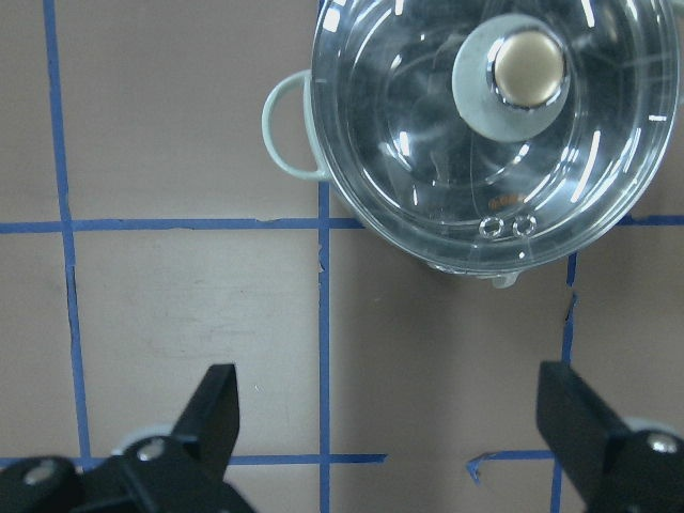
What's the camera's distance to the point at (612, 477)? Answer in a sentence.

The point at (612, 477) has a depth from the camera of 0.088 m.

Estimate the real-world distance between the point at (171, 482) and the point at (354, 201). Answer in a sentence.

The distance separating the point at (171, 482) and the point at (354, 201) is roughly 0.250 m.

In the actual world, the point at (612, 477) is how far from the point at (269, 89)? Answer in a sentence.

The Euclidean distance from the point at (612, 477) to the point at (269, 89) measures 0.409 m.

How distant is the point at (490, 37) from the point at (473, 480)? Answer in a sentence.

The 3D distance between the point at (473, 480) and the point at (490, 37) comes to 0.416 m.

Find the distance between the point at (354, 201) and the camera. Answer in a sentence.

The camera's distance to the point at (354, 201) comes out to 0.324 m.

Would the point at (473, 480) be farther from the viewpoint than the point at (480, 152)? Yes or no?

Yes.

